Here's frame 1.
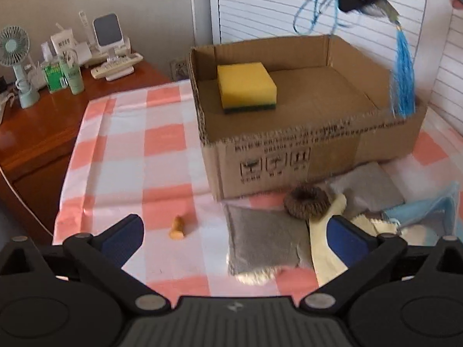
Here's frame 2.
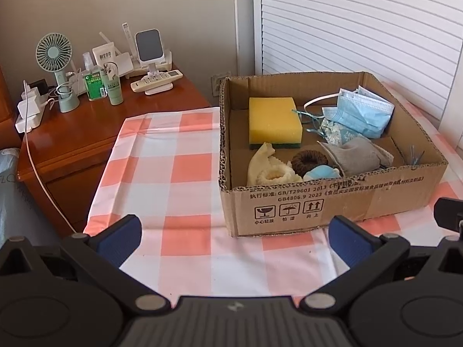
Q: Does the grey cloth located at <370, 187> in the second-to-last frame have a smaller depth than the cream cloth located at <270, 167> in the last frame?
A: yes
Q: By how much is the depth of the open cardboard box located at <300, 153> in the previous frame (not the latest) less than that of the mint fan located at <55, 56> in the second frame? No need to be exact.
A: 33 cm
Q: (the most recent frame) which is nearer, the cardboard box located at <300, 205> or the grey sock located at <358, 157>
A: the cardboard box
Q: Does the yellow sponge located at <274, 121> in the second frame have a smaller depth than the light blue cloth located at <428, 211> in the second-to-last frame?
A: no
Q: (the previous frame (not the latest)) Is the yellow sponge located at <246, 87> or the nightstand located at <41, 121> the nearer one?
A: the yellow sponge
